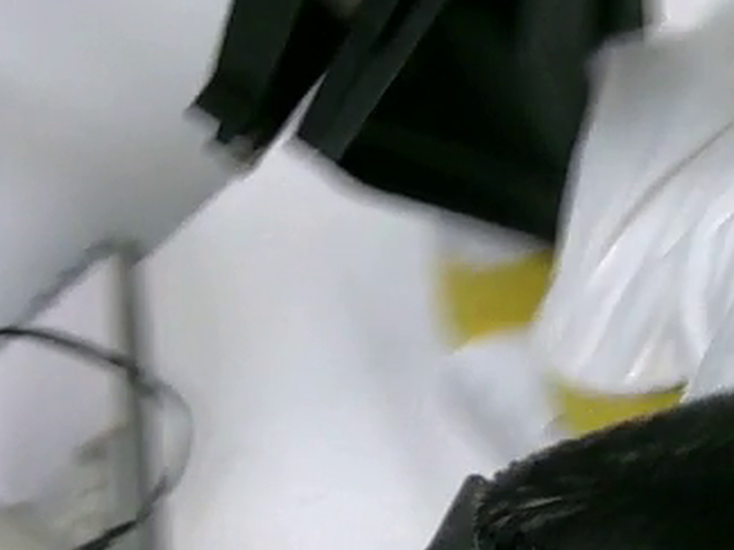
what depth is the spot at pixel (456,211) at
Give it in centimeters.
Around 19.2 centimeters.
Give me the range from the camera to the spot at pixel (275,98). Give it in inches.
About 6.5 inches.
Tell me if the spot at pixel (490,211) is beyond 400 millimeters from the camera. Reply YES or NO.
NO
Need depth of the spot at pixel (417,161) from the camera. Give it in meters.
That's 0.187 meters.
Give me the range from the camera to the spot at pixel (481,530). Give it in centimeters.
Somewhere near 11.4 centimeters.
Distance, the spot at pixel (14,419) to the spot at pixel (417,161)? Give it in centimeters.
approx 52.7 centimeters
